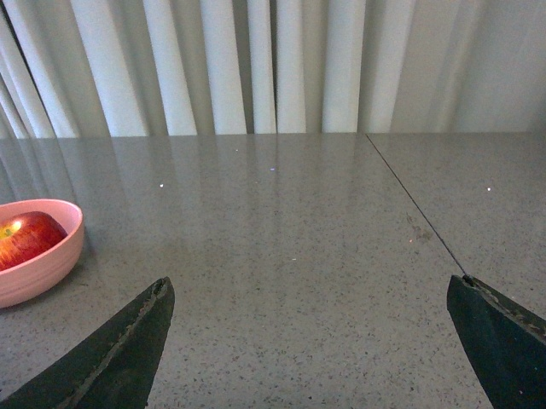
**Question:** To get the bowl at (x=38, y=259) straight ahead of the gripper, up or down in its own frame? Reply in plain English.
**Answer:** Shift down.

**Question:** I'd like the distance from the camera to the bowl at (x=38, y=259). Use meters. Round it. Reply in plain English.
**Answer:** The depth is 0.27 m.

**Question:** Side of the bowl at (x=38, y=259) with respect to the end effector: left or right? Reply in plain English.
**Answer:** Left for the bowl at (x=38, y=259).

